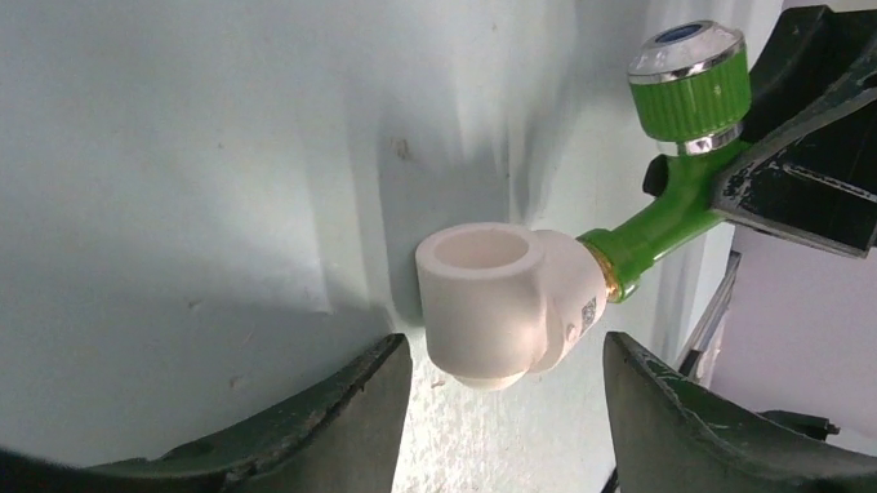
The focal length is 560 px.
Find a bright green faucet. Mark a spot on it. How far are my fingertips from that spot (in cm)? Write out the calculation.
Where the fingertips would meet: at (495, 341), depth ≈ 14.9 cm
Bright green faucet: at (688, 67), depth ≈ 16.9 cm
Ahead = object depth - fingertip depth = 16.9 - 14.9 = 2.0 cm
Right of the fingertips ≈ 5.9 cm
Down from the fingertips ≈ -8.1 cm
Total distance = sqrt(ahead^2 + right^2 + down^2) = sqrt(2.0^2 + 5.9^2 + (-8.1)^2) = 10.2 cm
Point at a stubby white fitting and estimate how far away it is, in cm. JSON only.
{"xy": [513, 285], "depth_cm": 13.7}
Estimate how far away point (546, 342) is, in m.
0.152
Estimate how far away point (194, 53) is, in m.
0.086
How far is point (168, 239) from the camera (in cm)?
9.1
